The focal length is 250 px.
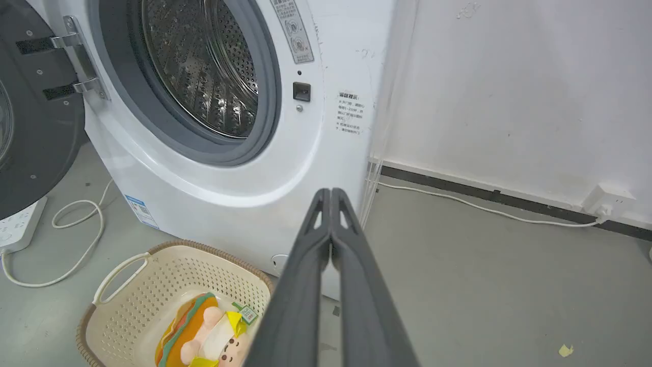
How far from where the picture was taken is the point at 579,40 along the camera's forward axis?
1.812 ft

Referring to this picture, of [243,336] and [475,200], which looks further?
[475,200]

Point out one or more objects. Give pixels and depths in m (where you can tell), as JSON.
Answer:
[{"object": "basket", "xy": [153, 285], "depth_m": 0.520}, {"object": "white power strip", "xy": [15, 230]}, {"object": "plush", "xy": [204, 333], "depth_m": 0.453}]

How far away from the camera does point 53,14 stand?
374mm

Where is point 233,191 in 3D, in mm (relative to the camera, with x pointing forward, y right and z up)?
(484, -176, -24)

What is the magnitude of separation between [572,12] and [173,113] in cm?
91.5

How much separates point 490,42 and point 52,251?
1315 mm

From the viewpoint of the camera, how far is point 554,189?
2.526ft

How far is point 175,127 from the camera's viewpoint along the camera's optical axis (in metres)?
0.492

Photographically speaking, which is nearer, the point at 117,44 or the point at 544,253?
the point at 117,44

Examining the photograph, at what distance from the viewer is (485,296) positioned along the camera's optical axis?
1.993ft

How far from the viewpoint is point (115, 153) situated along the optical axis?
1.740 ft

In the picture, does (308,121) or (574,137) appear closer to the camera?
(308,121)

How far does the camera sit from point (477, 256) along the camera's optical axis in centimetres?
69.8

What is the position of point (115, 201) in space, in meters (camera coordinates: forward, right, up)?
(0.822, -0.701, -0.073)

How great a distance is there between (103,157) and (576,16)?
114.0 centimetres

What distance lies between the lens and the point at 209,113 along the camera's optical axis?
0.549 metres

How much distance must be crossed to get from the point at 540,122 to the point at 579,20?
252 mm
